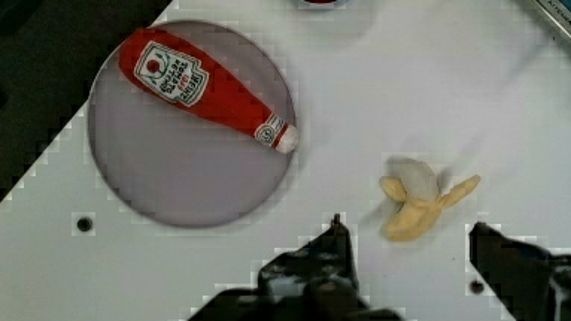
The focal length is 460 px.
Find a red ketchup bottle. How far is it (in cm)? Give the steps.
Pixel: (166, 64)
Endpoints: (123, 43), (297, 135)
Size in pixels = sqrt((297 - 123)**2 + (135 - 43)**2) = 197 px
Physical size ~ 22.6 cm
Depth = focal length * physical size / size in pixels = 460 * 22.6 / 197 = 52.8 cm
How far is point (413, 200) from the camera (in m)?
0.549
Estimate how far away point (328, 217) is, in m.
0.566
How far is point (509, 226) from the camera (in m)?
0.565
